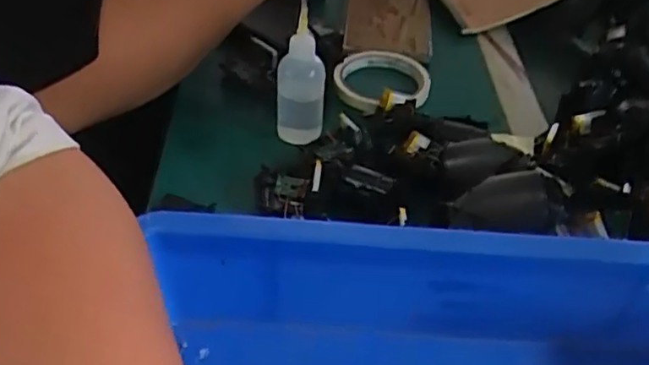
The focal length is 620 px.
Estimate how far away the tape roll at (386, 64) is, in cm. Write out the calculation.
Endpoints: (334, 86), (429, 75)
True size ≈ 9.0 cm
Size in pixels = √((429 − 334)² + (86 − 75)²) = 96 px
Depth = focal length × true size / size in pixels = 620 × 9.0 / 96 = 58.1 cm
